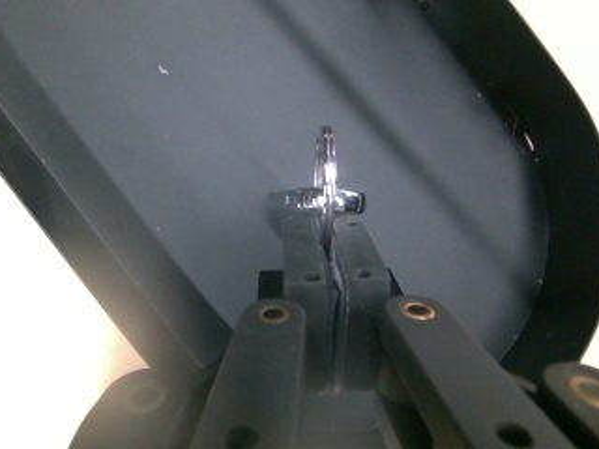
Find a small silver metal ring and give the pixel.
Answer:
[322, 163]

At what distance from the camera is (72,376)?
143 millimetres

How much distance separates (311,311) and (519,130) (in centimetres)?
12.2

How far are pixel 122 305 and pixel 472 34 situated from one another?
16.1 cm

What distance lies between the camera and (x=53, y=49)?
147 mm

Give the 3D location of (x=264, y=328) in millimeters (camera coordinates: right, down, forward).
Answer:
(-6, 18, 69)

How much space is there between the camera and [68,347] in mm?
144

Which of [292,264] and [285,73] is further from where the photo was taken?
[285,73]

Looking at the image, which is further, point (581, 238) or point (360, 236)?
point (581, 238)

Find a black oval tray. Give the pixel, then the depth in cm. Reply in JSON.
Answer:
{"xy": [169, 141], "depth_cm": 14.9}

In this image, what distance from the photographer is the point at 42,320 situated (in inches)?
5.64

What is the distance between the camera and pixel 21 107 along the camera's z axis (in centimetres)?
14.6

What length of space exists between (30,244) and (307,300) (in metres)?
0.119

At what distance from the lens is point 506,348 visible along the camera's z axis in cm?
15.5

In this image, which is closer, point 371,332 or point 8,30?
point 371,332

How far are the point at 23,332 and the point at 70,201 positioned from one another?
0.165 feet

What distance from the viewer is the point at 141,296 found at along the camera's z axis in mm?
146

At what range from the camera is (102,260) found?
0.476 ft

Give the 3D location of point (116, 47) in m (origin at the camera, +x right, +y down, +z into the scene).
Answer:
(-0.068, -0.066, 0.149)
